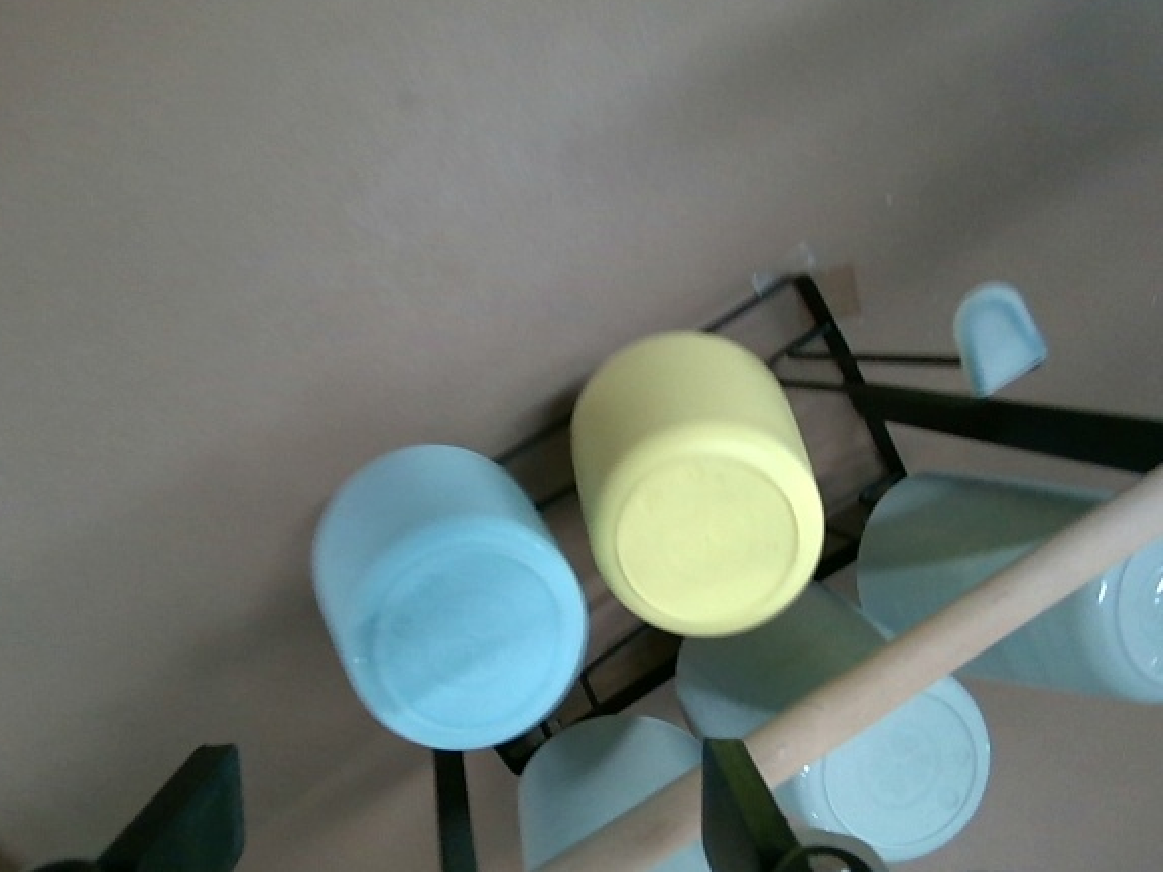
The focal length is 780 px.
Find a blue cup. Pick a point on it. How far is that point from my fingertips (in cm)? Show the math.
Where the fingertips would meet: at (475, 757), depth ~ 16.4 cm
Blue cup: at (448, 599), depth ~ 18.4 cm
Forward = object depth - fingertip depth = 18.4 - 16.4 = 2.0 cm
Right of the fingertips ~ -0.8 cm
Down from the fingertips ~ -3.0 cm
Straight-line distance = sqrt(forward**2 + right**2 + down**2) = sqrt(2.0**2 + (-0.8)**2 + (-3.0)**2) = 3.7 cm
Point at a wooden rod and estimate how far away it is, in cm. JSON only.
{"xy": [841, 705], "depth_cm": 18.5}
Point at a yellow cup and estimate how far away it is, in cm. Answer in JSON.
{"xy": [700, 484], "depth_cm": 19.1}
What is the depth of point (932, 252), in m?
0.364
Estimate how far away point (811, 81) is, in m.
0.341
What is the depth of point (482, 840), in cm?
37.2
